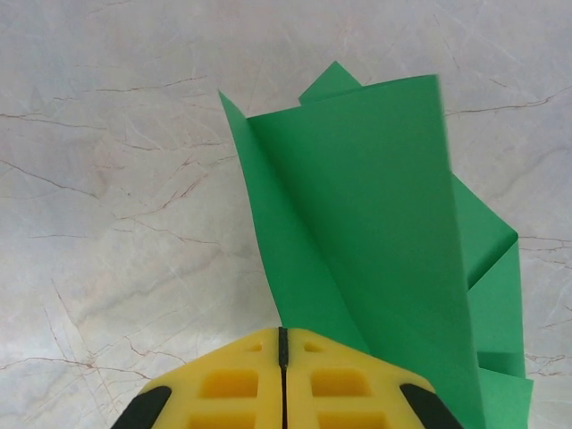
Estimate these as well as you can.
If I'm looking through this camera, how far away is the spot at (441, 349), in mm?
Roughly 127 mm

Let me know the depth of the spot at (105, 405). (in mm)
Roughly 139 mm

From the spot at (148, 325), how far is the spot at (381, 105), in mm?
Roughly 122 mm

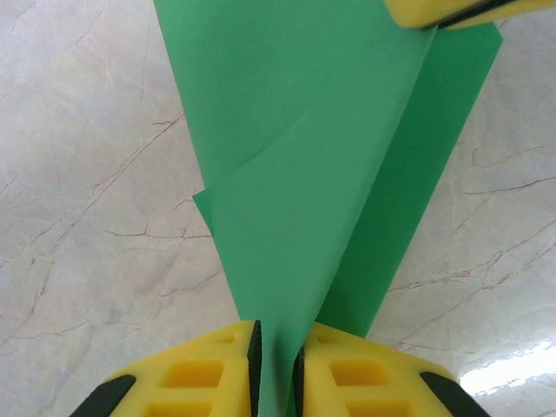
If I'm looking through this camera, how far away is the spot at (361, 201), in mm?
Roughly 97 mm

Let me know the depth of the spot at (189, 281). (in mm)
Roughly 114 mm

From the spot at (411, 231), how far is the spot at (116, 230), in mm?
Roughly 98 mm

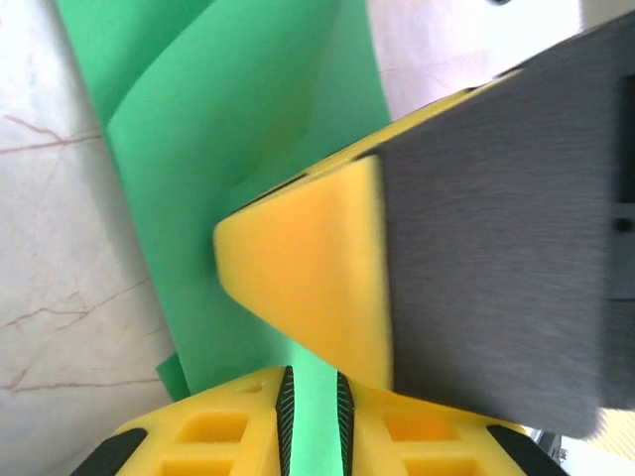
If I'm looking through this camera, how far away is the spot at (160, 396), in mm?
Roughly 79 mm

Let me know the depth of the spot at (273, 203). (in mm)
Roughly 63 mm

From the spot at (255, 62), how far is the spot at (228, 329), in mm?
Roughly 62 mm

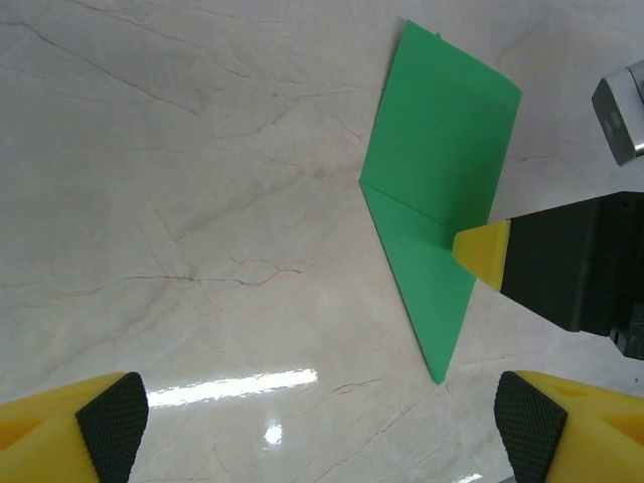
If I'm looking through this camera, how far away is the spot at (533, 76), in mm?
Roughly 283 mm

Let me know the depth of the spot at (117, 304). (in mm)
Roughly 148 mm

From the spot at (255, 140), how far is the spot at (117, 304), in mm?
Roughly 87 mm

